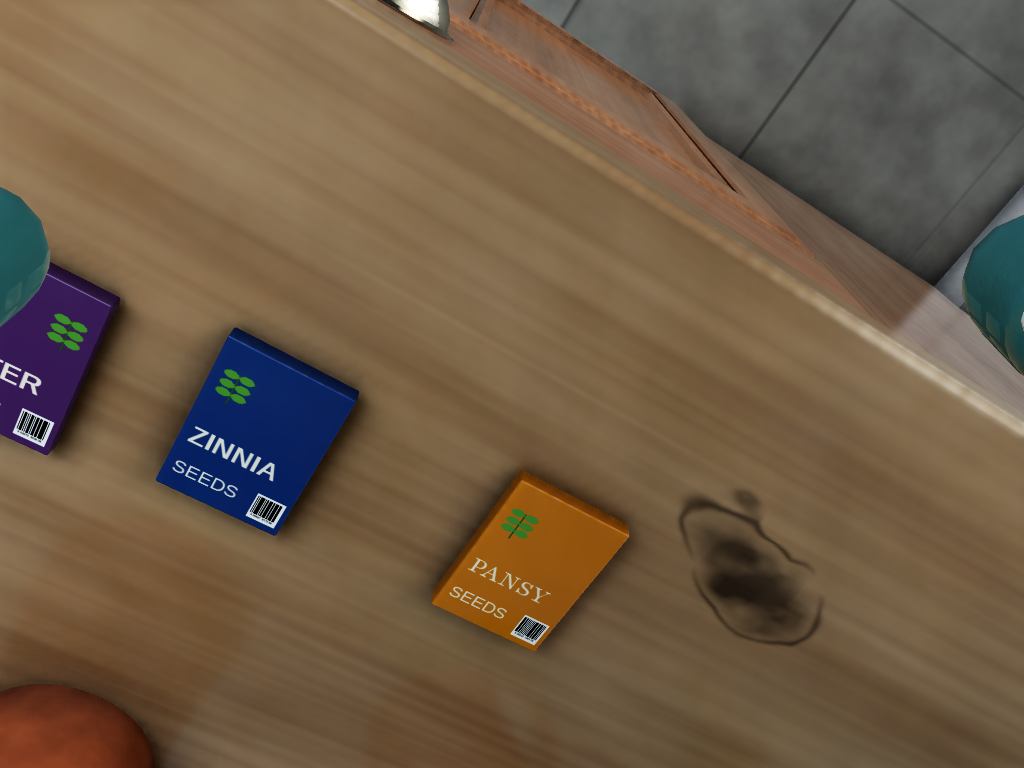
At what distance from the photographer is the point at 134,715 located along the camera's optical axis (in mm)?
487

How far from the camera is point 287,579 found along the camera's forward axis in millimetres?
443

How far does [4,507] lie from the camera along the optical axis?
425mm

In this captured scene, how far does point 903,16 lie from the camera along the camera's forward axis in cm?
117.0

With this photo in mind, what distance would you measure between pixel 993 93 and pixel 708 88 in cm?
38.8

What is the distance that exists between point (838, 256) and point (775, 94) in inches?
16.46

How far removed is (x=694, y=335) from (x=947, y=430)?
0.418ft

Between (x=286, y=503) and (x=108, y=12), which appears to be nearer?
(x=108, y=12)

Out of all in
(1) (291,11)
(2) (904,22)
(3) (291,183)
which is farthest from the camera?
(2) (904,22)

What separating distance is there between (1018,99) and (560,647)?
1.136 m

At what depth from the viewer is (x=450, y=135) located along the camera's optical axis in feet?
1.130

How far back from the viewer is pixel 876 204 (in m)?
1.284

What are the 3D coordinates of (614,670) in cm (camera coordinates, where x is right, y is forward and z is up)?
(5.4, 47.0, -15.1)

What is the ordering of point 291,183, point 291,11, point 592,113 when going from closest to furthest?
point 291,11 < point 291,183 < point 592,113

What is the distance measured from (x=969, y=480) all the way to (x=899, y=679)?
0.125 m

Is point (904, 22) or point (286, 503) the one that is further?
point (904, 22)

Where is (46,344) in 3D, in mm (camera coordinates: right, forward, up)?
(-196, 375, 17)

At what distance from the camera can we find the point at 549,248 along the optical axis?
0.365m

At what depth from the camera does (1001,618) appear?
1.483 ft

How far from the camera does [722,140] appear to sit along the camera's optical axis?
4.082 feet

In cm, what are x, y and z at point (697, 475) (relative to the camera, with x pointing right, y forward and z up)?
(8.6, 41.4, -4.3)

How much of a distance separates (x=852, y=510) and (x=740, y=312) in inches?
4.73

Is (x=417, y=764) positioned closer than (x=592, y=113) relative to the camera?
Yes
